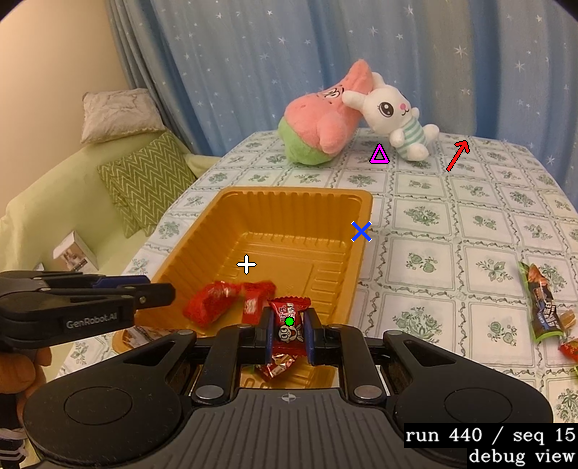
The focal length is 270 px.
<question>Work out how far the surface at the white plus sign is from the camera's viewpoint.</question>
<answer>358 mm.</answer>
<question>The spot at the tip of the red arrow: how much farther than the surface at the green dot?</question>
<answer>381 mm.</answer>
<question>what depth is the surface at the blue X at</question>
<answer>270 mm.</answer>
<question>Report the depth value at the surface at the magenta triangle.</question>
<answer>521 mm.</answer>
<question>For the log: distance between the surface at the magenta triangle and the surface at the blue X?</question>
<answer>332 mm.</answer>
